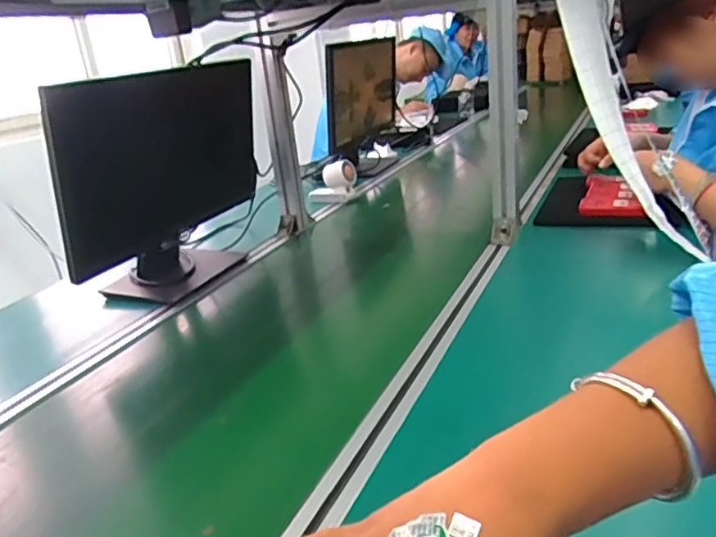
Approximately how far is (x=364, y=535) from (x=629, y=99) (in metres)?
2.494

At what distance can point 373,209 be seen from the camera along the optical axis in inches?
58.23

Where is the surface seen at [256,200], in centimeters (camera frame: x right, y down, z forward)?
(-22.4, -14.9, 134.3)

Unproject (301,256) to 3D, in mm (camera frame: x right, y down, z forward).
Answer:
(-122, -26, 1326)

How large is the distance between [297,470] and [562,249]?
711mm

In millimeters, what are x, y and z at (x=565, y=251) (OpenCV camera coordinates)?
(366, -30, 1077)

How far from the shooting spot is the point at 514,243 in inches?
43.43

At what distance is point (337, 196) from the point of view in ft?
4.880

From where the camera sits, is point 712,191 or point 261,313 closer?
point 712,191

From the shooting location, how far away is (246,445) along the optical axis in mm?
1240

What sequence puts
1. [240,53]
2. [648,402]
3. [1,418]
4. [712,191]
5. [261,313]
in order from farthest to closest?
[261,313], [240,53], [712,191], [1,418], [648,402]

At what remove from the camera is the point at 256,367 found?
4.191 ft

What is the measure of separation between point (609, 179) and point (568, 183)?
0.098 meters

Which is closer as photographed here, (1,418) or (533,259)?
(1,418)

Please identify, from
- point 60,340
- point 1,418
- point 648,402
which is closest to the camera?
point 648,402

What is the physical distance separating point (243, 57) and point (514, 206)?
58.1 centimetres

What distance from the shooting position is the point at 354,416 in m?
1.419

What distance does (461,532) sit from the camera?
0.269 meters

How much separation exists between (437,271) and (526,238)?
17.3cm

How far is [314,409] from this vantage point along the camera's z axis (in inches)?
53.84

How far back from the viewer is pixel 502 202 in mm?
1100

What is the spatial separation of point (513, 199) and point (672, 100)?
1.563m

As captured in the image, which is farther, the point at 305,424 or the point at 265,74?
the point at 305,424
